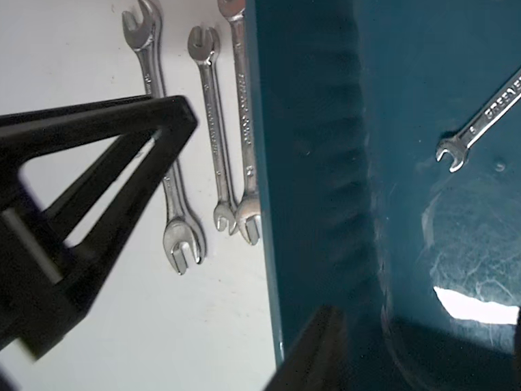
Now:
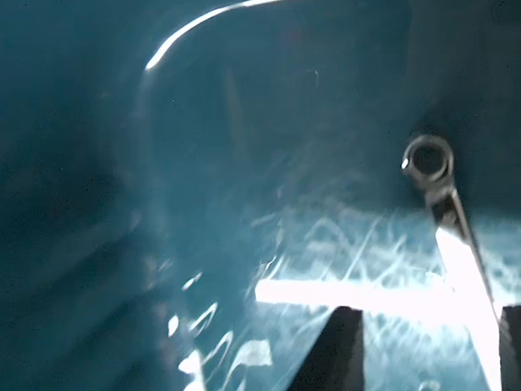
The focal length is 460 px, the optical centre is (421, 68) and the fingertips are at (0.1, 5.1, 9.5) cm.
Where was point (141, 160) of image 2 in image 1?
[356, 14]
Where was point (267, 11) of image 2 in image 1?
out of view
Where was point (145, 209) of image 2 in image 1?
[358, 41]
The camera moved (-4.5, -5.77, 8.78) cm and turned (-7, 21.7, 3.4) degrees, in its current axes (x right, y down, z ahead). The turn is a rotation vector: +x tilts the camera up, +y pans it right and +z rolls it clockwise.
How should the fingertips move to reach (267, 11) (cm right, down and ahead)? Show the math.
In image 1: out of view, so can't triangulate
Depth by eye ≈ 10.5 cm
Right of the camera = (x - centre x) × depth / focal length = (267 - 421) × 10.5 / 460 = -3.5 cm
Down from the camera = (y - centre y) × depth / focal length = (11 - 68) × 10.5 / 460 = -1.3 cm
Offset = (right, down, depth) - fingertips = (-3.5, -1.3, 10.5) - (0.1, 5.1, 9.5) = (-3.6, -6.4, 1.0) cm
Between the fingers? no
